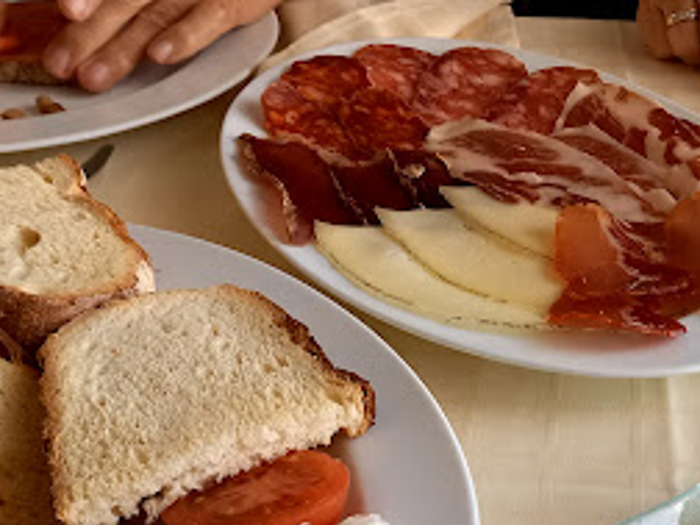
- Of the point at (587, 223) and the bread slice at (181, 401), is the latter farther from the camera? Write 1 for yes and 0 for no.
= 0
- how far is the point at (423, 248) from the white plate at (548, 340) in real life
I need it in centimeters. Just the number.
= 7.1
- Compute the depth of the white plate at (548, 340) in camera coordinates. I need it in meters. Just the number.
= 0.647
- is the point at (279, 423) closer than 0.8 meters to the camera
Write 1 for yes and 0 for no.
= 1
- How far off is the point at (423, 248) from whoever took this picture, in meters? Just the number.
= 0.675
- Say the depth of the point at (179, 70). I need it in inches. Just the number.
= 33.0
